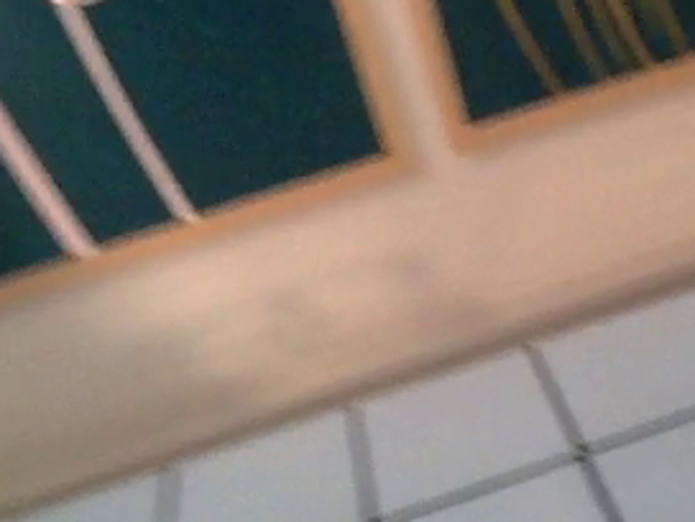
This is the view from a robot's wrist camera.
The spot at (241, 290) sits 550 millimetres from the camera.
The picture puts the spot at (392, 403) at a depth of 531 millimetres.
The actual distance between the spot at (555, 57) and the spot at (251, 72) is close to 153 millimetres.
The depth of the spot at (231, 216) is 534 millimetres.
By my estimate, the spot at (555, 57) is 512 millimetres from the camera.
